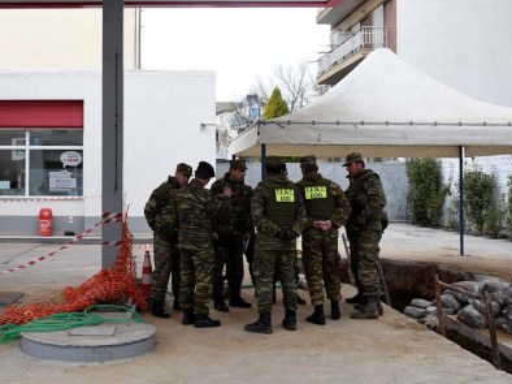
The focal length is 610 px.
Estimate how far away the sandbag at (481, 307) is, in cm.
664.5
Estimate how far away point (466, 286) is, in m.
7.40
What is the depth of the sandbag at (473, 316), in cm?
672.1
